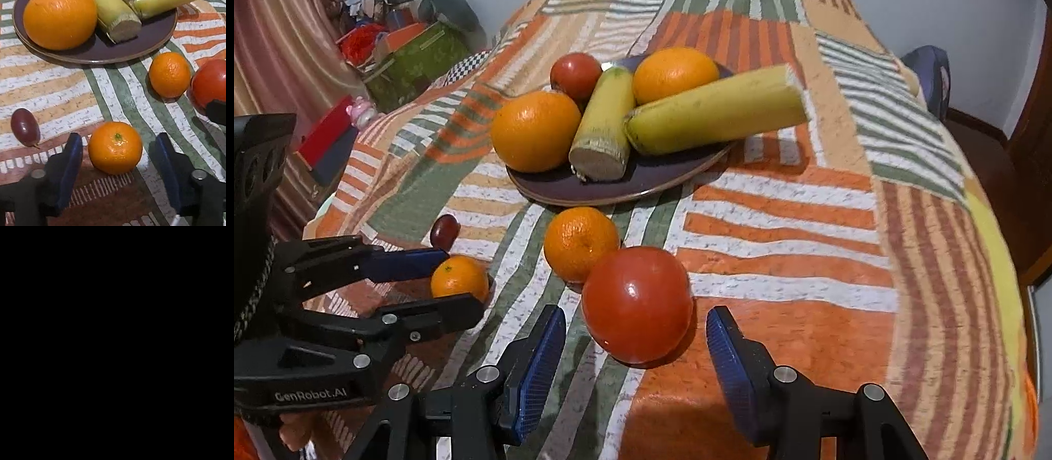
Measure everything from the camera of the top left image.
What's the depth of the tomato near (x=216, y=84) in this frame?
The camera is separated from the tomato near (x=216, y=84) by 0.141 m.
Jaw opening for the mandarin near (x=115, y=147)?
To fit around the mandarin near (x=115, y=147), the fingers should spread 0.034 m.
